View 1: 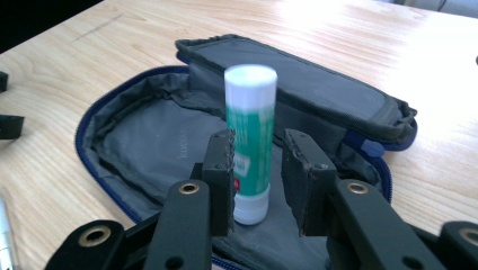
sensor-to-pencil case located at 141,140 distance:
21.0 cm
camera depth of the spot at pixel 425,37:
28.2 cm
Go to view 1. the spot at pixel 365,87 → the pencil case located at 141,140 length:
19.5 cm
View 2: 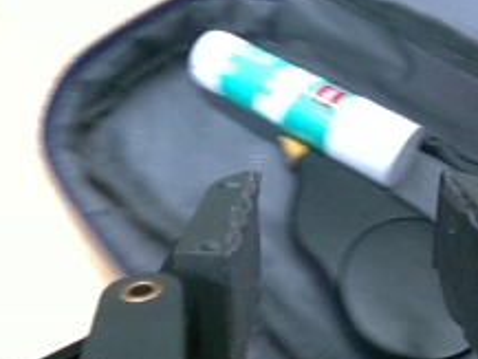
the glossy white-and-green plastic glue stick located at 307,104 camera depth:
17.6 cm
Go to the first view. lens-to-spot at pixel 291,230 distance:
16.1 cm
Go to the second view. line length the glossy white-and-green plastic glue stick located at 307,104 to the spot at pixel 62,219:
11.4 cm
